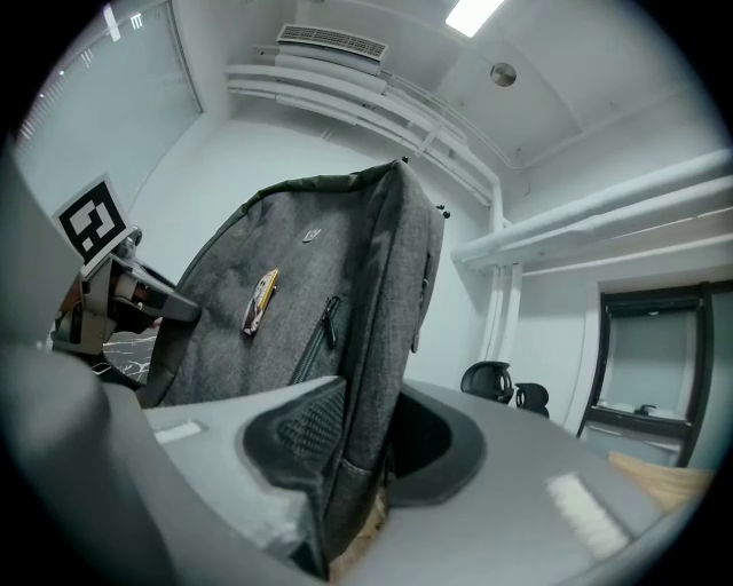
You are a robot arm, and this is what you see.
More than 6 cm between the camera and the bag at (368, 342)? (Y/N) Answer: Y
What's the camera's distance to the point at (447, 362)? Answer: 151.3 cm
I need to know which of the point at (501, 365) and the point at (498, 165) is farther from the camera. Answer: the point at (498, 165)
quick q: the point at (261, 240) farther from cam than the point at (528, 274)? (Y/N) Answer: N
What's the depth of the point at (260, 175) in this frame? Answer: 111.9 cm
How distant is the point at (501, 365) from the bag at (368, 342)? Answer: 90.7 cm
